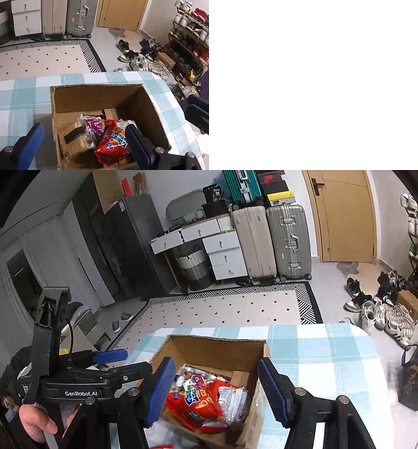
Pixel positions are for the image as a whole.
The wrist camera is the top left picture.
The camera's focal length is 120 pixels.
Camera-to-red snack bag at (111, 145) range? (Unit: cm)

That's 21.0 cm.

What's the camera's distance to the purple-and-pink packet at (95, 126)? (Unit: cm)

Depth: 25.8 cm.

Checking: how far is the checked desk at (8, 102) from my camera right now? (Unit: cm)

The depth is 28.8 cm.

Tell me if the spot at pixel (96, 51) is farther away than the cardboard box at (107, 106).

Yep.

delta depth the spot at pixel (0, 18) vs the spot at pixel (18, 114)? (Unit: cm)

That's about 68.4 cm.

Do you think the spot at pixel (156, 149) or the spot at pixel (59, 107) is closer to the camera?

That's the spot at pixel (156, 149).

